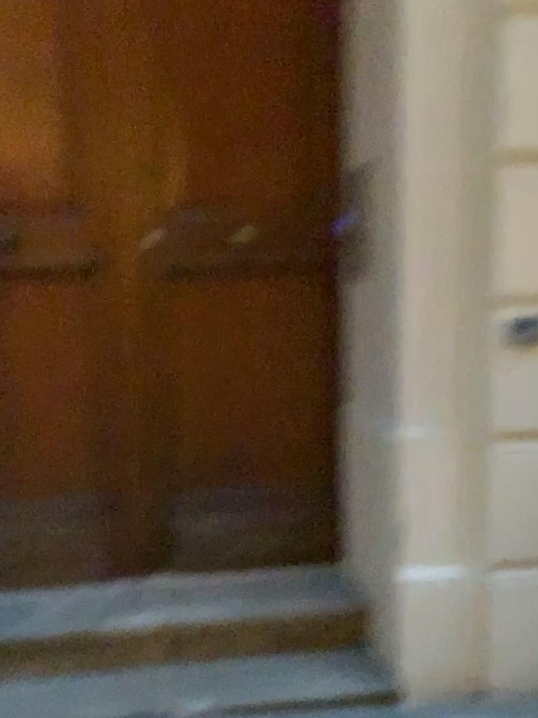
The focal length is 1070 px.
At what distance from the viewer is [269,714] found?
2.90 m

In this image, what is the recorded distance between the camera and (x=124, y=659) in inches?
123

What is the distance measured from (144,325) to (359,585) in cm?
106

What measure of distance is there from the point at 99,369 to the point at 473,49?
4.73 ft

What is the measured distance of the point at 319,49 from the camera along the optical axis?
3391 mm

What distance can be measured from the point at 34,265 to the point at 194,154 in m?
0.60

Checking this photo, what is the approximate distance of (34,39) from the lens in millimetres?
3193

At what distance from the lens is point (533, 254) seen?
297cm

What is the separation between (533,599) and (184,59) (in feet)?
6.29

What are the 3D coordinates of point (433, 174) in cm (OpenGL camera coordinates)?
(45, 50, -293)

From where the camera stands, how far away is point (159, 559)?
11.3ft

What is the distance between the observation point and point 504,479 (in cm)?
304

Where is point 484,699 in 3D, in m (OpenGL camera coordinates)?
(0.62, -0.98, -3.06)

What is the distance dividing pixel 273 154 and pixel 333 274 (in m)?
0.42

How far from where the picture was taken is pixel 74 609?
317 cm

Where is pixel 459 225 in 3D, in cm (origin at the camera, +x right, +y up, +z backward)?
(52, 37, -296)

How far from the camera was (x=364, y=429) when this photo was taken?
129 inches
